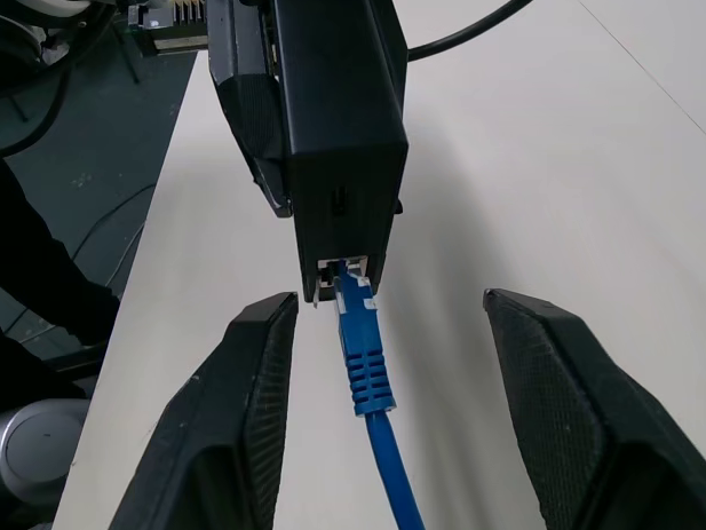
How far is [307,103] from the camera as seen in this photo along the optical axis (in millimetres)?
79

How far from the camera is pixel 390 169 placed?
0.080 meters

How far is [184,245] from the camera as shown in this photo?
11.62 inches

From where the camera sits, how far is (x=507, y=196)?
10.75 inches

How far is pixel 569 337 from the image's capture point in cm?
7.2

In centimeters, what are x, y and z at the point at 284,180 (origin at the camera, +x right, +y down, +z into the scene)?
(-1.5, -1.9, 9.9)

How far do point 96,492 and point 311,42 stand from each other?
8.87 inches

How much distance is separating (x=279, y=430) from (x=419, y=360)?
0.142 m

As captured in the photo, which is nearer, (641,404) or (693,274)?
(641,404)

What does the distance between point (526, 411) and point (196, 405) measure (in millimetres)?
58

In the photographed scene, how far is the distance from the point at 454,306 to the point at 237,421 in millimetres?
186

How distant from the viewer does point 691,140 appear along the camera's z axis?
0.926 ft

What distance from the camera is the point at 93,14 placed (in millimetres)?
213

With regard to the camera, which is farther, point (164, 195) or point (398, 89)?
point (164, 195)

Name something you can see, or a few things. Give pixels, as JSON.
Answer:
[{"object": "blue Ethernet cable", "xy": [361, 357]}]

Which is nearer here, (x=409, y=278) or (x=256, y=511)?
(x=256, y=511)

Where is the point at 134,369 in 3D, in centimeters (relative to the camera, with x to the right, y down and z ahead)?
(-12.0, 5.7, 24.5)

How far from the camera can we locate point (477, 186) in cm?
28.2
